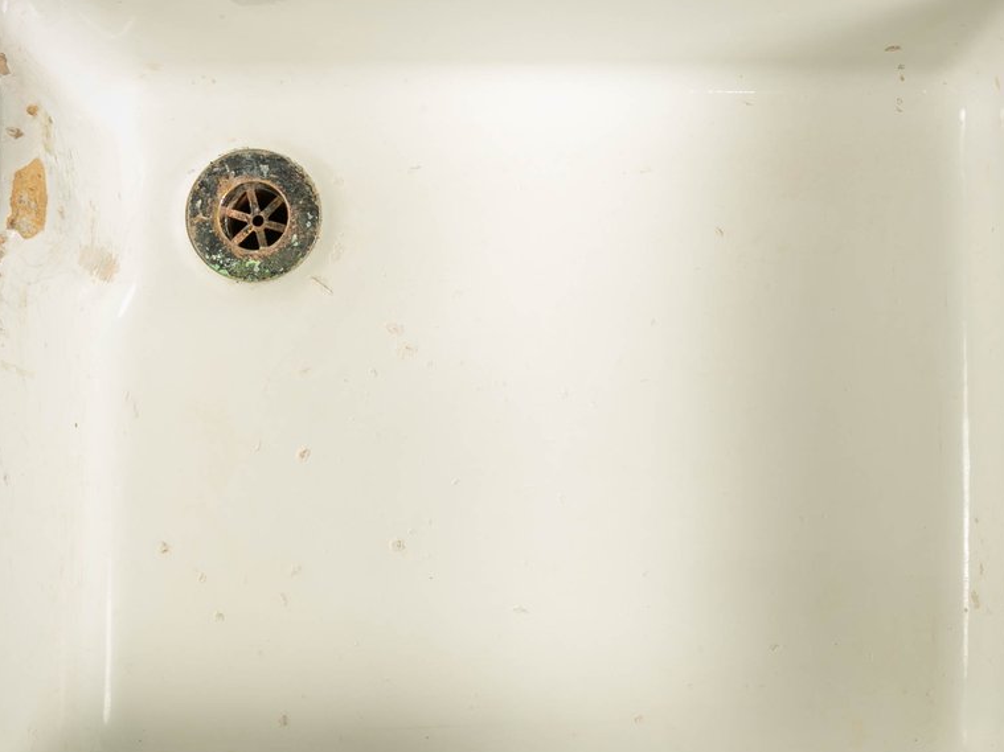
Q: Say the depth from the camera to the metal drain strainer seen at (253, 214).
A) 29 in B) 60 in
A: A
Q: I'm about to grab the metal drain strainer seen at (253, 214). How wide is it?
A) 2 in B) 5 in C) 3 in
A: C
